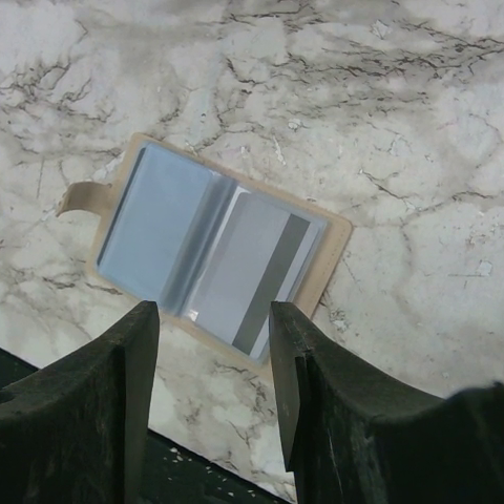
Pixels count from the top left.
fingertips to the card holder at (211, 246) under 270 mm? (yes/no)
=> yes
